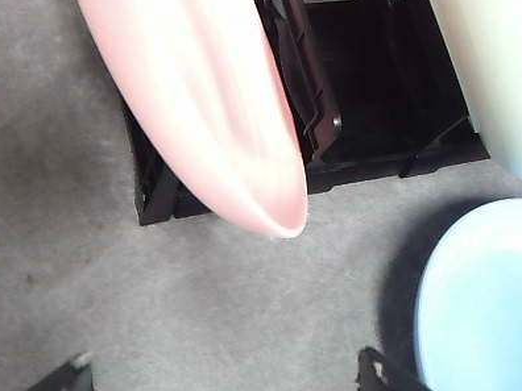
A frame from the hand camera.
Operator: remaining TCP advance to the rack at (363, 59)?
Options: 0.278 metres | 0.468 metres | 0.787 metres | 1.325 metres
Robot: 0.278 metres
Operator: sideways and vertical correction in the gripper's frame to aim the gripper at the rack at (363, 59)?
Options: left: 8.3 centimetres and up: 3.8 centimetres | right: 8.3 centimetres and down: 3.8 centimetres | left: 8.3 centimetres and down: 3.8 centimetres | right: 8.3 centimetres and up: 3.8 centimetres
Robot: right: 8.3 centimetres and up: 3.8 centimetres
